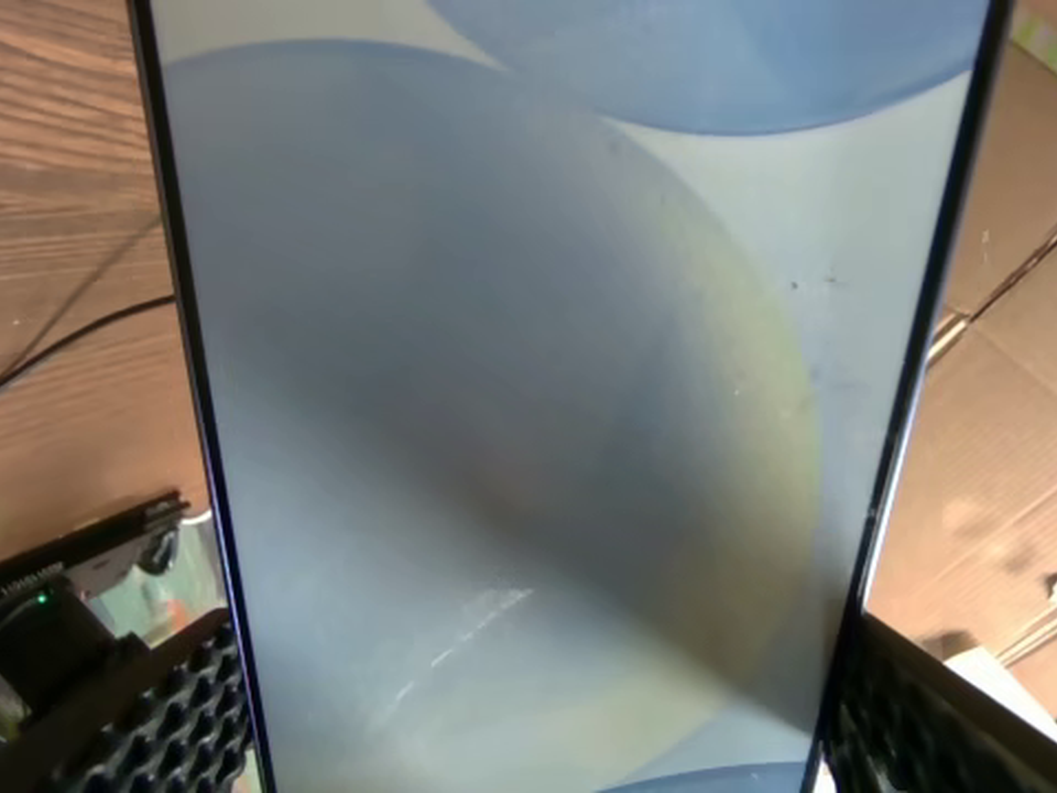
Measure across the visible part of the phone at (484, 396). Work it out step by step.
Real span ≈ 7.6 cm
Opposite edges: (197, 396), (914, 396)
Span in the image = 914 − 197 = 717 px
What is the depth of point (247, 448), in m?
0.078
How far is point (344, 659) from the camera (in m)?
0.088
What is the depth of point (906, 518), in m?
0.805
